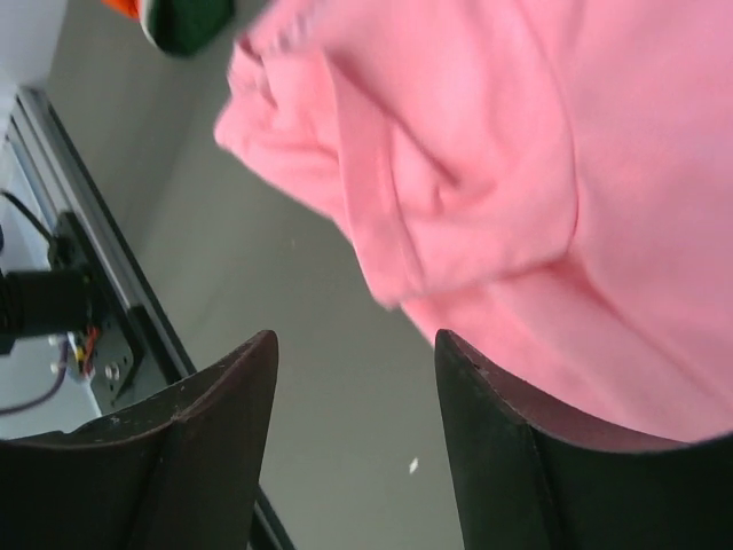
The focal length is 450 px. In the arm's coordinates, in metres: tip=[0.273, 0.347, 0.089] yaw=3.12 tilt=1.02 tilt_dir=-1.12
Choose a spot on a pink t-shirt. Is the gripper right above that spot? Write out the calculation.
Pink t-shirt: pixel (518, 159)
Going straight down, the gripper lands at: (447, 322)
Gap right in the picture ≈ 0.034 m
Gap up in the picture ≈ 0.069 m
Picture right, in the arm's axes = (cos(yaw), sin(yaw)) = (cos(3.12), sin(3.12)) = (-1.000, 0.022)
Picture up, in the arm's axes = (-sin(yaw), cos(yaw)) = (-0.022, -1.000)
Move = gap right * picture right + gap up * picture up = 0.034 * (-1.000, 0.022) + 0.069 * (-0.022, -1.000) = (-0.036, -0.068) m
Target = tip + move = (0.273, 0.347) + (-0.036, -0.068) = (0.237, 0.279) m
Length of the move = sqrt((-0.036)^2 + (-0.068)^2) = 0.077 m
Lined up (within 0.02 m)? 0.077 >= 0.02, so no
